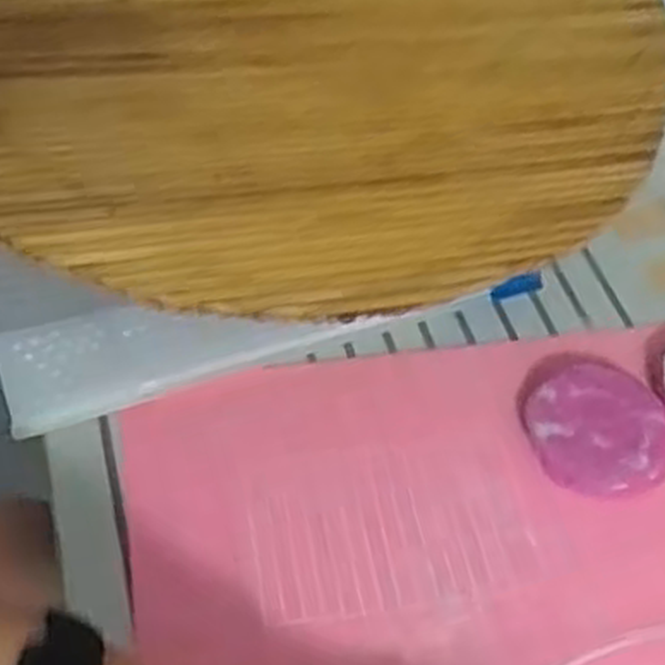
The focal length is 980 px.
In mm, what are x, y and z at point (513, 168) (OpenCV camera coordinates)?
(91, -83, 501)

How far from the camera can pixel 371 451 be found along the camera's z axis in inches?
21.04

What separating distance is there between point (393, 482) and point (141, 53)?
26.8cm

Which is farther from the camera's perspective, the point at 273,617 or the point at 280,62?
the point at 280,62

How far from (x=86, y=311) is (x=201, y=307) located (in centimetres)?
14.2

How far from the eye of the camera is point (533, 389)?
0.56 metres

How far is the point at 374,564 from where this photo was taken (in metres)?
0.50

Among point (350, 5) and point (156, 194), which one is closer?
point (156, 194)

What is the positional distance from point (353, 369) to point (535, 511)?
0.407ft

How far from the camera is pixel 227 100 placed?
51.1cm

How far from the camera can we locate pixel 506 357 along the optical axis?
0.58 m

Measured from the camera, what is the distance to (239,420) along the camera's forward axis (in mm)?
534

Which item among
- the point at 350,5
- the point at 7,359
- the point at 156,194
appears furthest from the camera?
the point at 350,5

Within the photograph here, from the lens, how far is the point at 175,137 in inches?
19.30

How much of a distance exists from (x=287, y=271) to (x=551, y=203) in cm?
13.7

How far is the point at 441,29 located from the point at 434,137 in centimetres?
10.1

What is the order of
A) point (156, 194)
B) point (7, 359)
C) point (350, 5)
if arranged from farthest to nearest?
1. point (350, 5)
2. point (7, 359)
3. point (156, 194)

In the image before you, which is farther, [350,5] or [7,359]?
[350,5]

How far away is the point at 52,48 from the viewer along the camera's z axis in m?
0.52

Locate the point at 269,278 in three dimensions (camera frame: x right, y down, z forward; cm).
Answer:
(-2.9, -2.5, 45.1)

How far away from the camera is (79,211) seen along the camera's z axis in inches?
18.02

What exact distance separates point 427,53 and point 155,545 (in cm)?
30.7

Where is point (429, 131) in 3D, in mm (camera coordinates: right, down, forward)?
(51, -106, 515)
